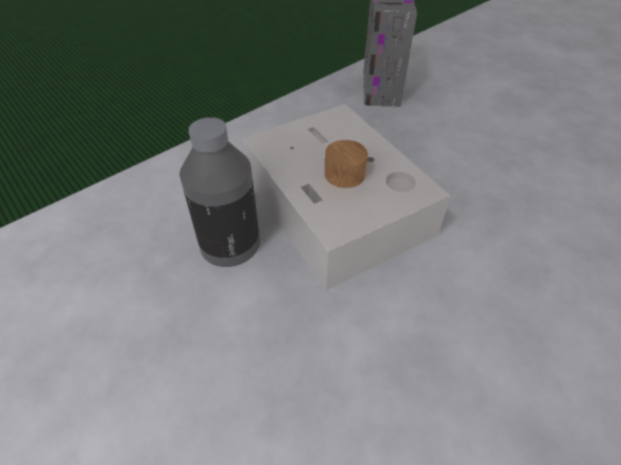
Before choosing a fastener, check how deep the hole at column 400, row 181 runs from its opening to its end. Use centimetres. 0.8
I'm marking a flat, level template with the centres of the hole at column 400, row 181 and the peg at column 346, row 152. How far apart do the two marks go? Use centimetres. 5.6
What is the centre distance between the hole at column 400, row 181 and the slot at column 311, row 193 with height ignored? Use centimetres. 9.0
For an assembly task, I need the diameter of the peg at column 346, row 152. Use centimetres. 4.1
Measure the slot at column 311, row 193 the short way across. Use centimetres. 1.0
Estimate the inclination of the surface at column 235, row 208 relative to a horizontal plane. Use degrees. 90
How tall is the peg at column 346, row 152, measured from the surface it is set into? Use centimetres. 2.7
